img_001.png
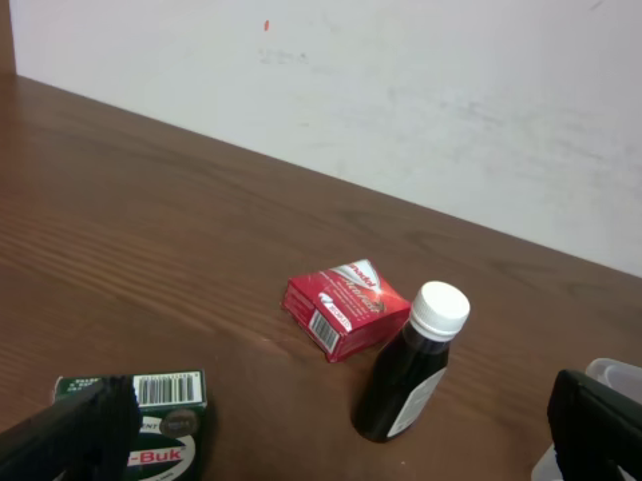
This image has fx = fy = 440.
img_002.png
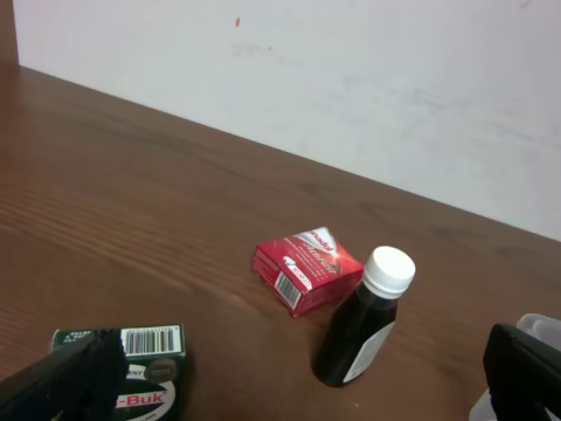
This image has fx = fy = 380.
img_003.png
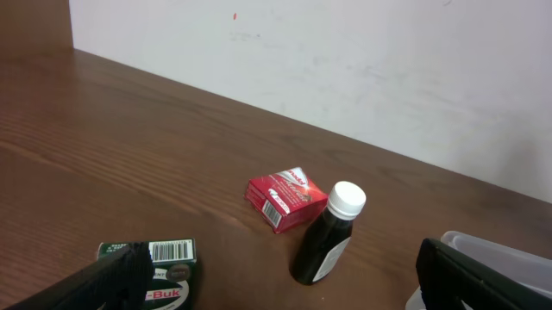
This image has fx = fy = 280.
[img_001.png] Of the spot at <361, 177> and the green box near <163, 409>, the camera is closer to the green box near <163, 409>.
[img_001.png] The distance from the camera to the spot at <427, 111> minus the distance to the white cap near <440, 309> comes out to thirty-three centimetres.
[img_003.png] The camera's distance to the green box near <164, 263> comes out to twenty centimetres.
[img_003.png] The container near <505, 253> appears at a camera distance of twenty-five centimetres.
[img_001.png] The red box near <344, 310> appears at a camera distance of thirty-three centimetres.
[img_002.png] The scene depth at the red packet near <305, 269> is thirty-three centimetres.
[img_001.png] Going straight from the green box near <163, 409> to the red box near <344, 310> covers sixteen centimetres.
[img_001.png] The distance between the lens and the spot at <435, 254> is fifty-two centimetres.
